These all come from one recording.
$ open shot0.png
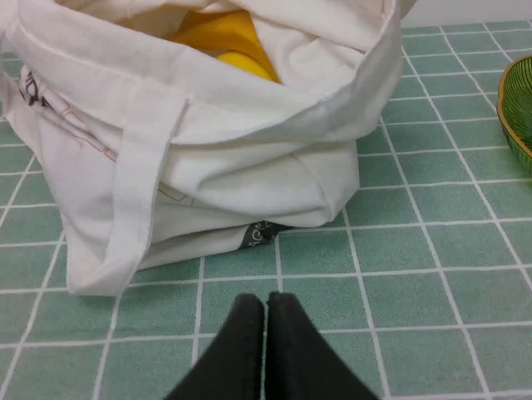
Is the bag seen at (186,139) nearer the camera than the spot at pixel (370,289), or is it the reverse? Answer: bag seen at (186,139)
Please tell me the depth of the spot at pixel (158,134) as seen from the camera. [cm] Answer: 24.5
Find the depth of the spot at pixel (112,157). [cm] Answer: 27.7
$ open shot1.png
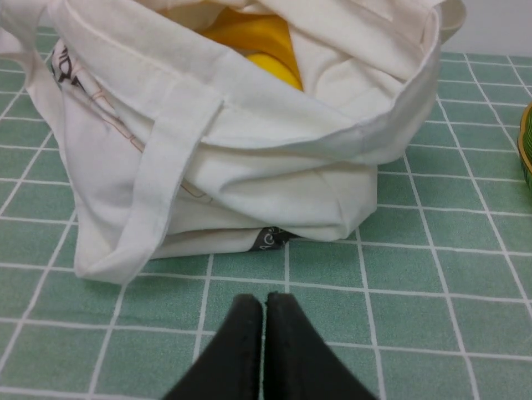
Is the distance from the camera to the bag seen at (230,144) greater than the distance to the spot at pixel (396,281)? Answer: no
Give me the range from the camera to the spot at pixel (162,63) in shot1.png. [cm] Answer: 25.3
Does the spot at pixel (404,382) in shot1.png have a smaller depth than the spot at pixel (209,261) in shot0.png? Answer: yes
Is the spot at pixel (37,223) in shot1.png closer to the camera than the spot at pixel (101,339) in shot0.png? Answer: no
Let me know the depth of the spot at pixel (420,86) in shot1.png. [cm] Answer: 25.9
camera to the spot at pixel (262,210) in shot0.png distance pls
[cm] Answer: 27.3
